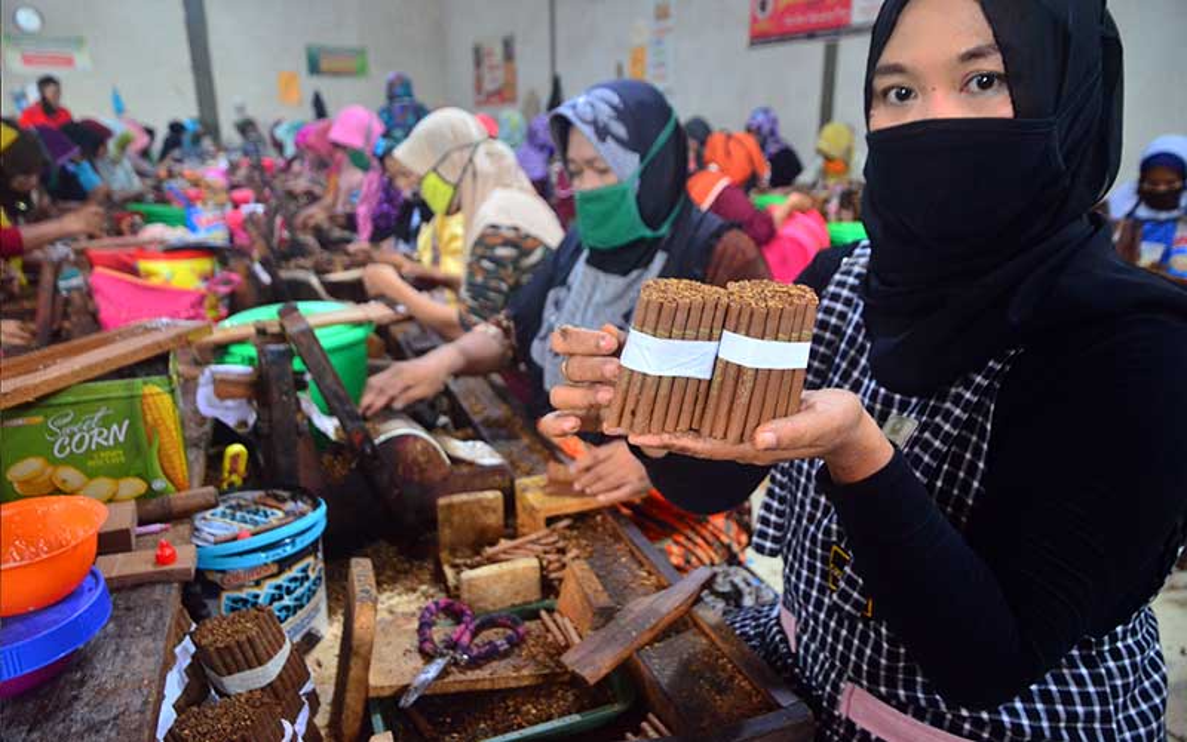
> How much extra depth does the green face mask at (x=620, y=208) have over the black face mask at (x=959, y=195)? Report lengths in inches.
22.3
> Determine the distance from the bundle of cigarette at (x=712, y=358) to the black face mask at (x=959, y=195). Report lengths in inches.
9.6
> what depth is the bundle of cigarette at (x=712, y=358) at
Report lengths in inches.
22.9
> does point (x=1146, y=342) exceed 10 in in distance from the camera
yep
